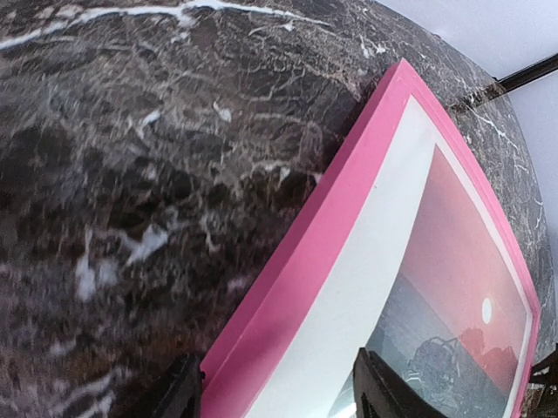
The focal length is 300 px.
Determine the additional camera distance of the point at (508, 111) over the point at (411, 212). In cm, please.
27.7 cm.

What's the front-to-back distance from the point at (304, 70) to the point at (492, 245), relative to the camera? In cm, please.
9.3 cm.

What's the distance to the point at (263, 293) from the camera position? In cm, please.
12.0 cm.

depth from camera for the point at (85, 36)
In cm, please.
11.2 cm.

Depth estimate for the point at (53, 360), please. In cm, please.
8.2 cm.

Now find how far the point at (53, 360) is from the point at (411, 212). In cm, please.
21.7 cm.

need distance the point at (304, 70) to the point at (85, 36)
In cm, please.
13.0 cm.

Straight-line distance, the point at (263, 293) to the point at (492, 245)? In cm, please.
28.8 cm.

